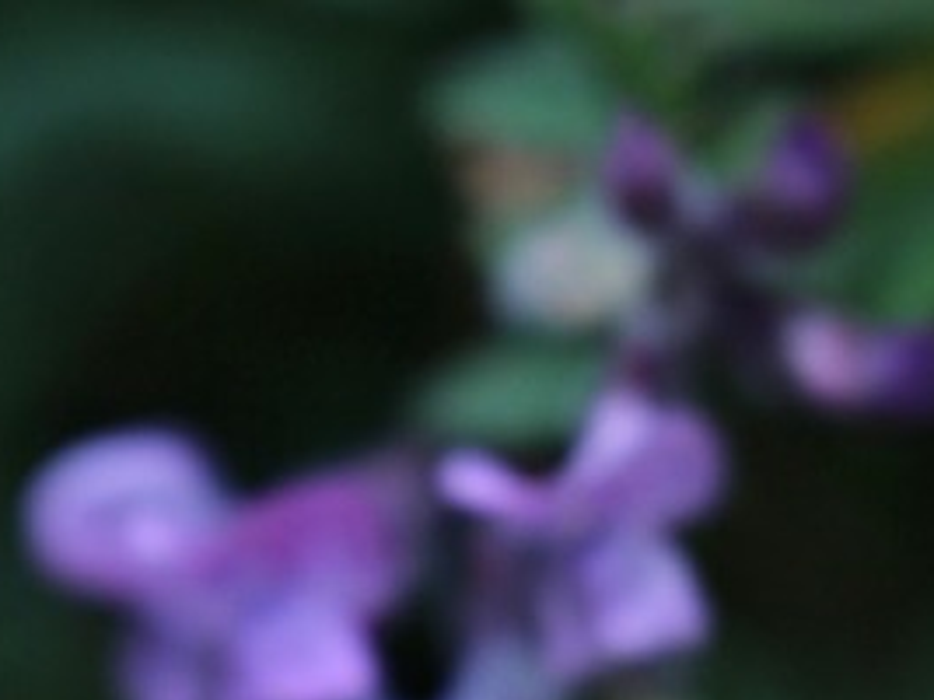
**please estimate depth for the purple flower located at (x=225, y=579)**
14.4 cm

